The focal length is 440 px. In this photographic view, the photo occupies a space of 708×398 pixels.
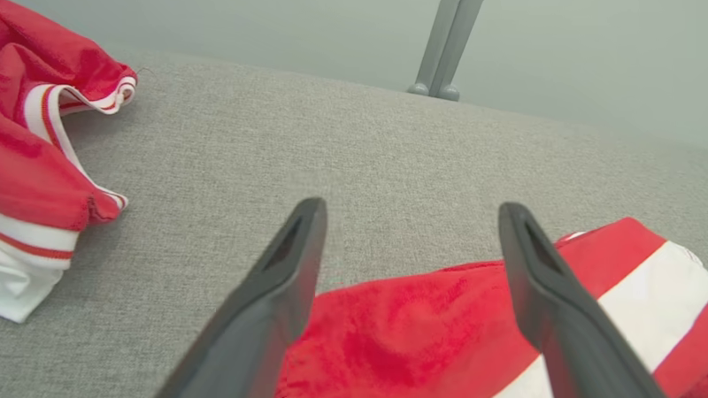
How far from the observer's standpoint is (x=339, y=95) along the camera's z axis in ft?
1.248

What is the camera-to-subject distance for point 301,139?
30.5 centimetres

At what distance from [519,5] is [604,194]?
1.393ft

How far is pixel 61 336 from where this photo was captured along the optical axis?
179mm

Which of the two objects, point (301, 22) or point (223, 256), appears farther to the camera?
point (301, 22)

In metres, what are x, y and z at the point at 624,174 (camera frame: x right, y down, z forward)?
(0.250, -0.022, 0.373)

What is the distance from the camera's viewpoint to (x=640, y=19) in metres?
0.665

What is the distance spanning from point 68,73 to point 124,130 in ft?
0.135

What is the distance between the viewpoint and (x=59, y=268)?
0.167 m

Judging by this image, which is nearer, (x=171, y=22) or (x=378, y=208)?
(x=378, y=208)

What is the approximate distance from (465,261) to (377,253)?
53 millimetres

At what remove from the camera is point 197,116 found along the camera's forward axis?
300 mm

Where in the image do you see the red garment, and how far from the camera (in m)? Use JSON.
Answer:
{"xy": [434, 365], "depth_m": 0.156}

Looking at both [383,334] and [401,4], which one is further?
[401,4]

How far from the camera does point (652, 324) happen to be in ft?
0.572

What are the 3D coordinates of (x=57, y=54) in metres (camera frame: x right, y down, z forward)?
(-0.163, -0.080, 0.247)

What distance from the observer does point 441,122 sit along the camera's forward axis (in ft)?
1.244

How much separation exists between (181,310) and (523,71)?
2.273ft
